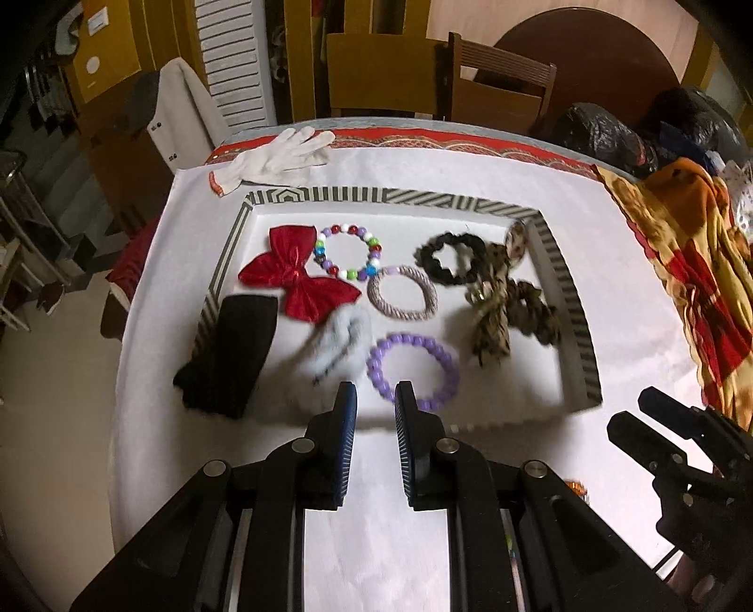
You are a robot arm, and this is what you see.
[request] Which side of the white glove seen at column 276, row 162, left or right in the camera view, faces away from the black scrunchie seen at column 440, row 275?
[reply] Left.
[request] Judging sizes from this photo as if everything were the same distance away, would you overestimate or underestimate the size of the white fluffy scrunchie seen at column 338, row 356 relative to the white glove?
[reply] Overestimate.
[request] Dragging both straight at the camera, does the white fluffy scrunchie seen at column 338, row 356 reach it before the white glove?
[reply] Yes.
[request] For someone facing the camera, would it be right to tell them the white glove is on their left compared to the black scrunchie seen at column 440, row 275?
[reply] No.
